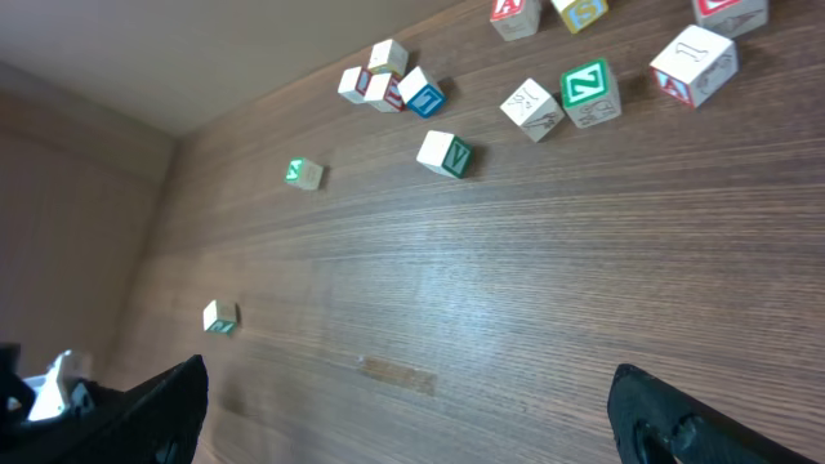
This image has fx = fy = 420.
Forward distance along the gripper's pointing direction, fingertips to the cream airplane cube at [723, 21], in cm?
about 20.2 centimeters
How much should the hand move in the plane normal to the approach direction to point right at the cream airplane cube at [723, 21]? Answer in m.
0.184 meters to the right, then 0.082 meters up
